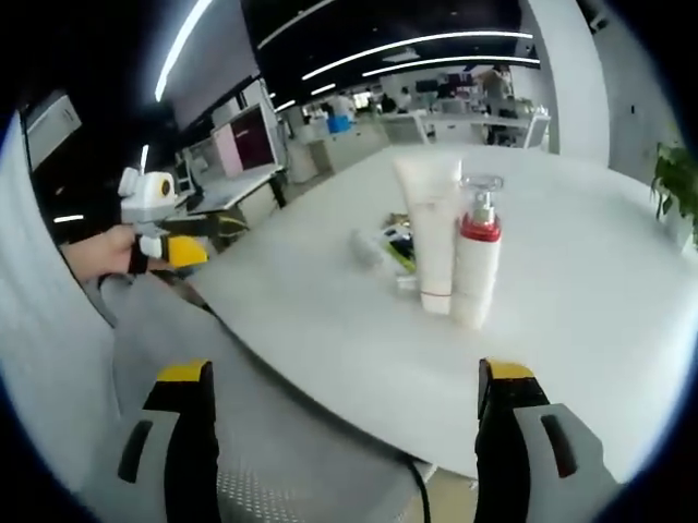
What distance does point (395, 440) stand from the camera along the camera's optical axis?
6.41 inches

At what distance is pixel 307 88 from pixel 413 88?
2.444m

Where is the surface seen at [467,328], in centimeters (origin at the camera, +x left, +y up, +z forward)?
(-14.3, -7.8, 23.7)

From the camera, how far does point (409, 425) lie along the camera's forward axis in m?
0.172

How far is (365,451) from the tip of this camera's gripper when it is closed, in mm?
128

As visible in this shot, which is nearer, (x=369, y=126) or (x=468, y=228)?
(x=468, y=228)

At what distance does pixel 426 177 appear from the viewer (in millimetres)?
181

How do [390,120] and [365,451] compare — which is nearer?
[365,451]

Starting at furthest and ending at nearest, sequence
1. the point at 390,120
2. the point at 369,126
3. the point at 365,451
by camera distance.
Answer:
the point at 369,126, the point at 390,120, the point at 365,451

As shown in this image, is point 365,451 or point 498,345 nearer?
point 365,451

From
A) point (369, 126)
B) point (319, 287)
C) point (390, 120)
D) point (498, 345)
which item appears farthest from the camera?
point (369, 126)

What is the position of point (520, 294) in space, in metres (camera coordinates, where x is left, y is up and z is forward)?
(-0.234, -0.043, 0.242)

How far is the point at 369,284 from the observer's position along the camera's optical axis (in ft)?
1.136

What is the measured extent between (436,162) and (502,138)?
3633 mm

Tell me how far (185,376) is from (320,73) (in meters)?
5.875

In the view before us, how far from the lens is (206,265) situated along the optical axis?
58.9 cm

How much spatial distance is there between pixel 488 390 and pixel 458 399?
144 millimetres

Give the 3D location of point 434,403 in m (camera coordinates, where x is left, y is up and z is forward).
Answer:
(-0.086, -0.138, 0.182)

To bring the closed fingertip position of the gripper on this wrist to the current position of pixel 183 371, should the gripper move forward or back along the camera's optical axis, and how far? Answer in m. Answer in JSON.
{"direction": "back", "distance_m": 0.052}

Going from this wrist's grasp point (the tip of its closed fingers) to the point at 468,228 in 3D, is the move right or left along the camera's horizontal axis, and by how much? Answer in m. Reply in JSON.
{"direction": "right", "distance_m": 0.093}

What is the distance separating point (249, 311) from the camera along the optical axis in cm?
37.3

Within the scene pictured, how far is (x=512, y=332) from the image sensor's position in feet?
0.684

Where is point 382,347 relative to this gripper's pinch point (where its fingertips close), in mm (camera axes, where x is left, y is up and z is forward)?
(-31, -43, 127)

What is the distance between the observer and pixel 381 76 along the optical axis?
3.838m

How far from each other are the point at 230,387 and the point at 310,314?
160 millimetres

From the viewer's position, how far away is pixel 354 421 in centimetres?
19.0

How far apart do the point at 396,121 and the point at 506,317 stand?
2.081 metres
